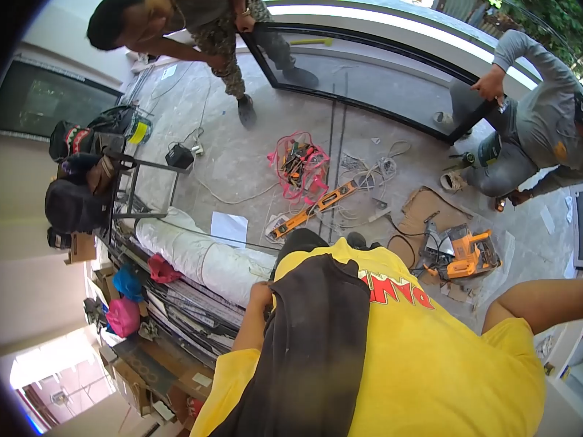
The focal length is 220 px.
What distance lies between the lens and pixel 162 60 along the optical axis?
1.64m

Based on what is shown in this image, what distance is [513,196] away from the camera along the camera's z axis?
74.0cm

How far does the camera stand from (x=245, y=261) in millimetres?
1217

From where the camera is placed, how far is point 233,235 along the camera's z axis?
1423 millimetres

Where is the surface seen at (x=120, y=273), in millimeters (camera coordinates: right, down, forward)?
(-1512, 467, 1493)

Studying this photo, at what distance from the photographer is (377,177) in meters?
1.19

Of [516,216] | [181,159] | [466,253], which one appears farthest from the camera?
[181,159]

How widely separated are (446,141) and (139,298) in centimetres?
254.1

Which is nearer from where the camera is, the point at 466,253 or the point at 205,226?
the point at 466,253

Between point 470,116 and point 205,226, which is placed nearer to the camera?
point 470,116

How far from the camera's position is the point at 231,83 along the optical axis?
1.13m

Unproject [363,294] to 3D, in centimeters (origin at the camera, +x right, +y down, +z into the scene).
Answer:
(8.1, 8.7, 23.5)

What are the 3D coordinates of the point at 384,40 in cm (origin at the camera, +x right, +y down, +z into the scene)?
(34.1, -70.6, 61.4)

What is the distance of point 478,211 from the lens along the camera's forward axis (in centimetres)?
100.6

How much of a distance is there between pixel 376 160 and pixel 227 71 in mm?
1000

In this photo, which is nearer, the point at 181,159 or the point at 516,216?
the point at 516,216

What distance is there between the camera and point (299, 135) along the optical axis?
1240 mm

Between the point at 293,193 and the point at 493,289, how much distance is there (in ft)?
4.77

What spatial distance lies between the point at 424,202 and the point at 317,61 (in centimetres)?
116.1

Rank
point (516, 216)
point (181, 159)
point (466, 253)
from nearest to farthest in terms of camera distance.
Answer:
point (466, 253), point (516, 216), point (181, 159)

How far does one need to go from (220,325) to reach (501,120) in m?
1.97

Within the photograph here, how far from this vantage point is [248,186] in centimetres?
142.7

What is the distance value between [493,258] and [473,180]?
451 millimetres
